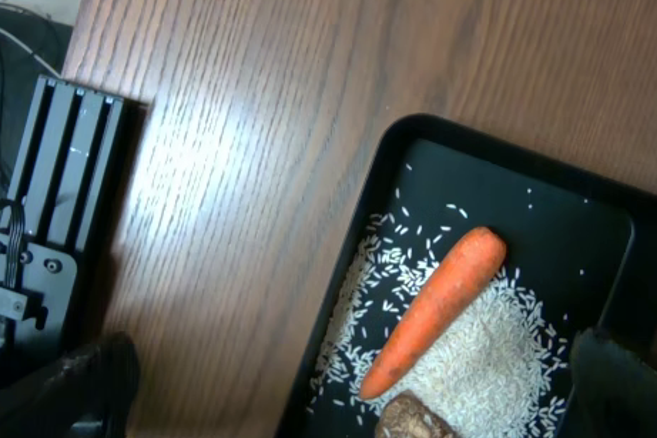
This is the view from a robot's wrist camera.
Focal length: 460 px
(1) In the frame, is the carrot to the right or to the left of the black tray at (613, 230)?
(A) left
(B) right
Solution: (A) left
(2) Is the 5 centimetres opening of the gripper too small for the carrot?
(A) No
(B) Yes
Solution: (A) No
